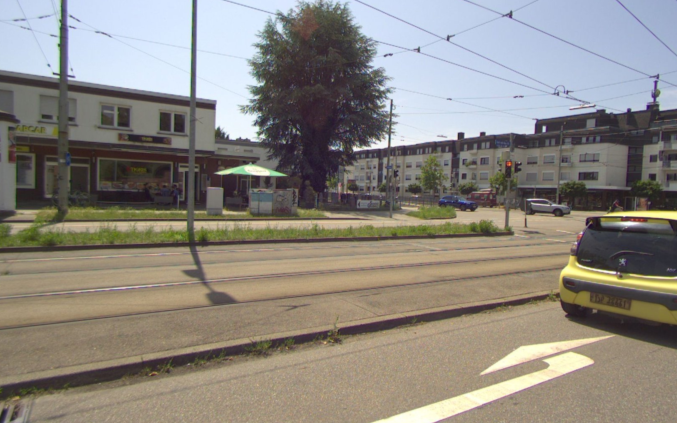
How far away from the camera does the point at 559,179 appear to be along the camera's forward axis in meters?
68.4

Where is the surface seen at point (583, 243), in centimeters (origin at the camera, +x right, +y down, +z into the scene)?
(322, 40, 546)

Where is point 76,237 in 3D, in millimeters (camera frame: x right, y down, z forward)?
(-5982, 573, 9242)

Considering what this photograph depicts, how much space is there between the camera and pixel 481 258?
9876 mm

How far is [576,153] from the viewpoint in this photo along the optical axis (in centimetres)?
6688

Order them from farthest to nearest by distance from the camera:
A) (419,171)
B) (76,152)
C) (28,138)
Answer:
(419,171) > (76,152) > (28,138)

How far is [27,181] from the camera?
23.9 meters

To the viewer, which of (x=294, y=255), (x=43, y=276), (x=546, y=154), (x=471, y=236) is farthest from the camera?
(x=546, y=154)

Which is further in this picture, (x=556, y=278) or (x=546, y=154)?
(x=546, y=154)

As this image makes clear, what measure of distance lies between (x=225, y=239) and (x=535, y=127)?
254ft

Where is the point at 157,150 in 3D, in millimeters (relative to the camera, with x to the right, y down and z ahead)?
(-12211, -3978, 27348)

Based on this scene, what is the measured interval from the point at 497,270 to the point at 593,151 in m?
67.7

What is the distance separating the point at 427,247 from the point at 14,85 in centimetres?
2361

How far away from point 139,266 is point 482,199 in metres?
66.1

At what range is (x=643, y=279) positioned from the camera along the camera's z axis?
4.81 meters

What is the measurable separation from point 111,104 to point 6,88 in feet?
16.5

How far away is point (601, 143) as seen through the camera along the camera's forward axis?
63550mm

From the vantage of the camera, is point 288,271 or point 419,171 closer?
point 288,271

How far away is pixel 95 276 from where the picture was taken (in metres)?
6.42

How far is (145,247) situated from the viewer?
9.29 metres

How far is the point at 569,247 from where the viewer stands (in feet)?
18.8

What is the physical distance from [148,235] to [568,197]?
7183cm

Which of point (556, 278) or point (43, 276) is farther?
point (43, 276)
